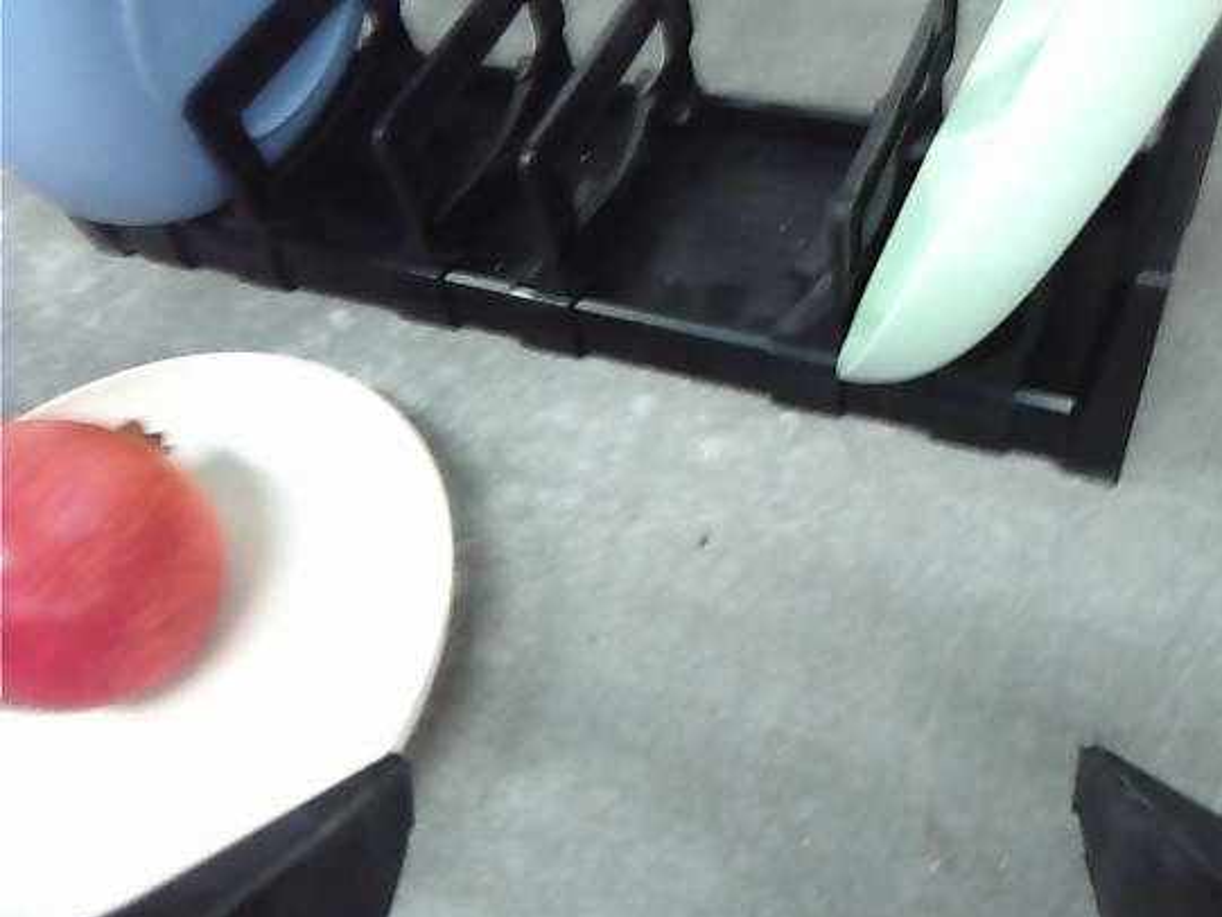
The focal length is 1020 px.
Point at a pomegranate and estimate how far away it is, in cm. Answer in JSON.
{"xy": [102, 568], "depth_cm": 25.5}
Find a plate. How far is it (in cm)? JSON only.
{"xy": [342, 588], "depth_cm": 31.1}
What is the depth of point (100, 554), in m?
0.255
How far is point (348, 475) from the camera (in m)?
0.331
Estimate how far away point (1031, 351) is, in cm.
27.8
